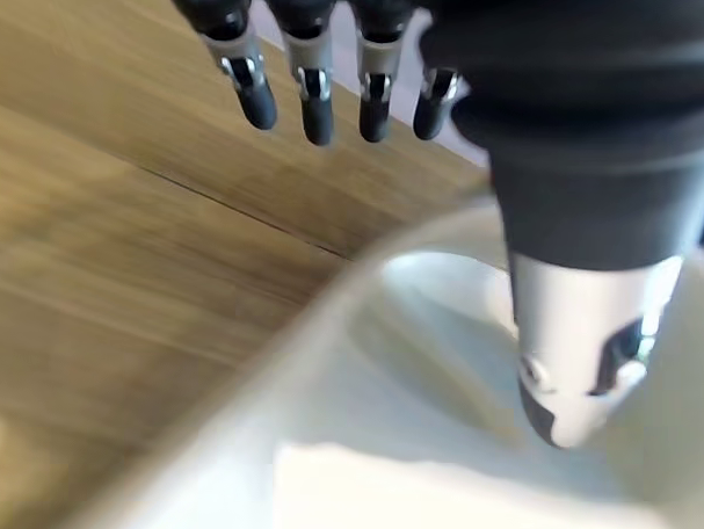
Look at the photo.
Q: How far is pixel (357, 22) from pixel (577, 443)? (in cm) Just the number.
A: 16.5
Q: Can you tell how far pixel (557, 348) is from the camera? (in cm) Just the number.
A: 9.8
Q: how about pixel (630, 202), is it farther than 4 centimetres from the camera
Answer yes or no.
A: yes
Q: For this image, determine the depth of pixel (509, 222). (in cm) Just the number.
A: 8.1
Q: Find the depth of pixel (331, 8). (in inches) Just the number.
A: 4.6
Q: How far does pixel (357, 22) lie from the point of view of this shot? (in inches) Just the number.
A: 4.8
